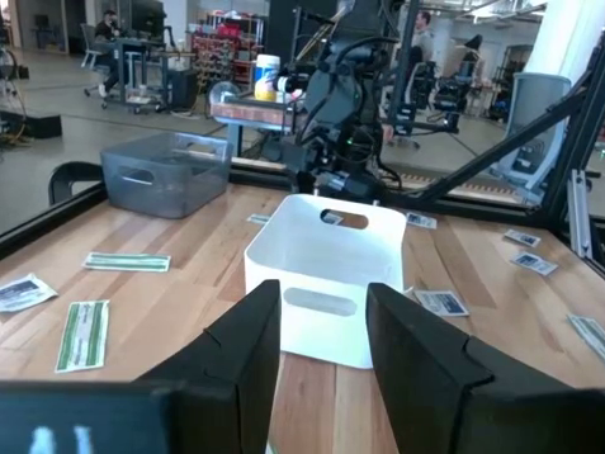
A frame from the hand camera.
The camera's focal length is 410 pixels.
I need to move sideways to line up with the green strip at x=72, y=306, and the move is 22 centimeters left.
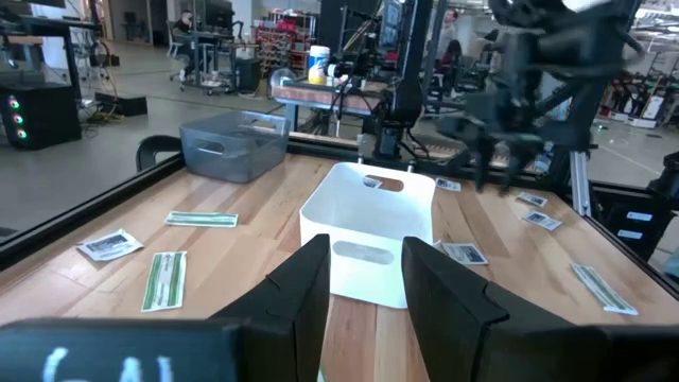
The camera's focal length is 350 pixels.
I need to move sideways to line up with the green strip at x=156, y=256, and the move is 22 centimeters left.
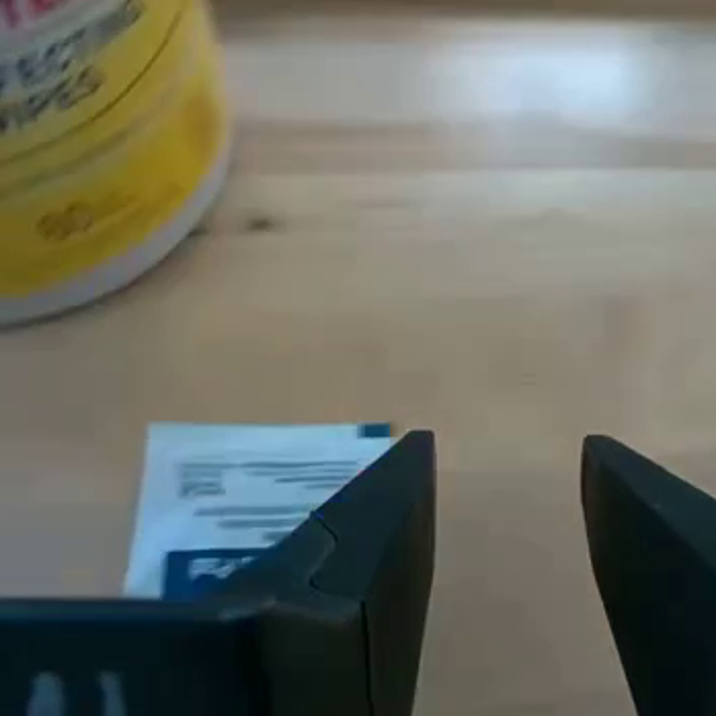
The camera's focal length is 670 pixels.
I need to move sideways to line up with the yellow canister, and the move is 9 centimeters left.
